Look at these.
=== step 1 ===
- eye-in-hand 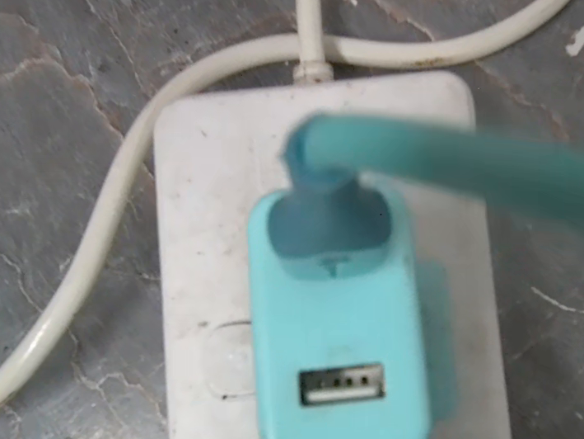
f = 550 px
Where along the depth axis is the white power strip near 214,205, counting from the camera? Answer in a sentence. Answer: The picture puts the white power strip near 214,205 at a depth of 13.5 cm.
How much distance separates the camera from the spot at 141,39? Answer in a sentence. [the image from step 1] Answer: Along the camera's viewing axis, the spot at 141,39 is 18.2 cm out.
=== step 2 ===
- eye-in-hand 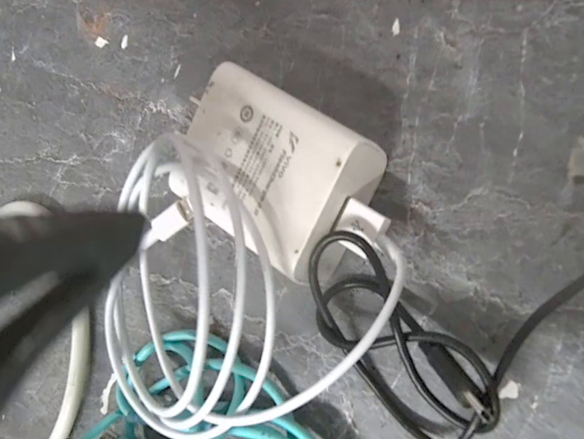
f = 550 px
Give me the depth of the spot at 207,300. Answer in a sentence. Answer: The spot at 207,300 appears at a camera distance of 17.1 cm.
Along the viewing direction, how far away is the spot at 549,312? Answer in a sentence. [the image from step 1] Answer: From the lens, the spot at 549,312 is about 14.6 cm away.
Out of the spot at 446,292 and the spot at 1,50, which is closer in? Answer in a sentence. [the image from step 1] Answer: Comparing the spot at 446,292 with the spot at 1,50, the nearer to the camera is the spot at 446,292.
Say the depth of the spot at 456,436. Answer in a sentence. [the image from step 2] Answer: Looking through the camera, the spot at 456,436 is about 15.6 cm away.
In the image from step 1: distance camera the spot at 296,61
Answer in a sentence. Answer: In camera coordinates, the spot at 296,61 has a depth of 17.1 cm.
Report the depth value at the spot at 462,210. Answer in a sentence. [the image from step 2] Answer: The camera's distance to the spot at 462,210 comes out to 16.5 cm.
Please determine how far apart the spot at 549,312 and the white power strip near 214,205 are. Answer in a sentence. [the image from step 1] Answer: From the spot at 549,312 to the white power strip near 214,205 it is 9.5 cm.
